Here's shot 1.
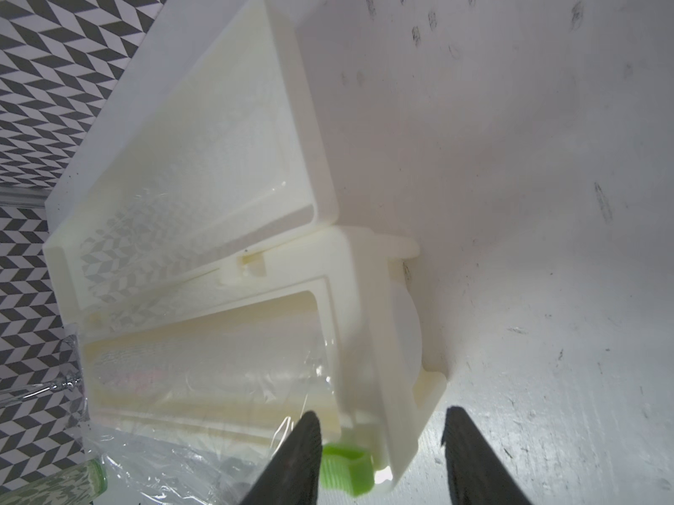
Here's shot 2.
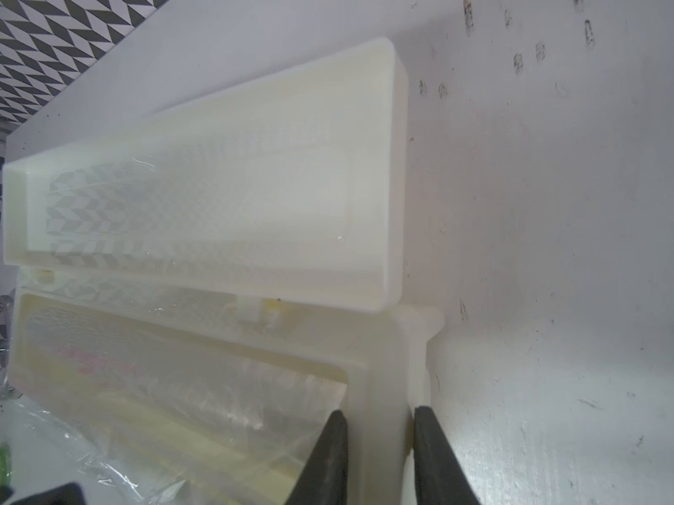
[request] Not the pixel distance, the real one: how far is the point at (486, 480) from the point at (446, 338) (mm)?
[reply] roughly 65mm
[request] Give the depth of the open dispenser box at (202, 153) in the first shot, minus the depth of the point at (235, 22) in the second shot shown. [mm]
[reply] -112mm
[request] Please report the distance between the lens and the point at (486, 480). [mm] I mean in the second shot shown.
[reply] roughly 132mm
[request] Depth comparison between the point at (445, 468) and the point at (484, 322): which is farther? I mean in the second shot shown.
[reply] the point at (484, 322)
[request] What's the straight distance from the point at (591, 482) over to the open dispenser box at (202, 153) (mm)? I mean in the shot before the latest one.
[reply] roughly 233mm
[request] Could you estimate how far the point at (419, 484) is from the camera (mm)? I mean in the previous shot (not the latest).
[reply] roughly 166mm
